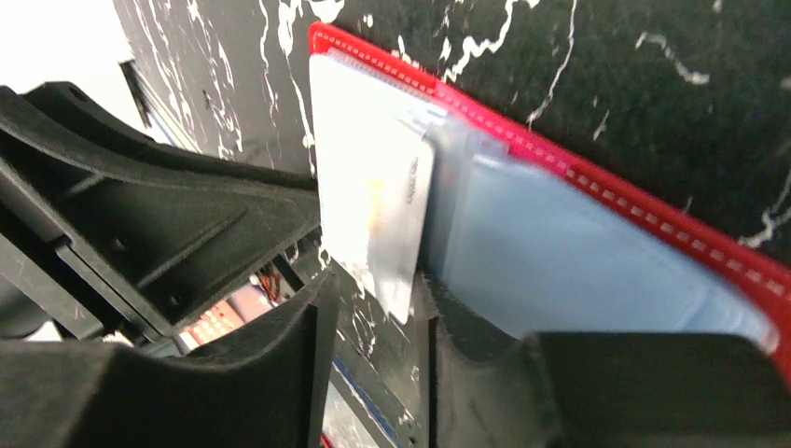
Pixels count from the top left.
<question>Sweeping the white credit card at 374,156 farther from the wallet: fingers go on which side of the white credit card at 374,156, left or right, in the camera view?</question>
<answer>Right</answer>
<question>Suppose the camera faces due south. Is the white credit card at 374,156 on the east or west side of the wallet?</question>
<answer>East</answer>
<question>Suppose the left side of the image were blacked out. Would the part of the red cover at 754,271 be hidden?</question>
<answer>No</answer>
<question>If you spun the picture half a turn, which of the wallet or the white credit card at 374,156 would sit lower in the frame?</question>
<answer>The white credit card</answer>
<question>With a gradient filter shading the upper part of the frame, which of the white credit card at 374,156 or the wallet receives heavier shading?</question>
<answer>The white credit card</answer>
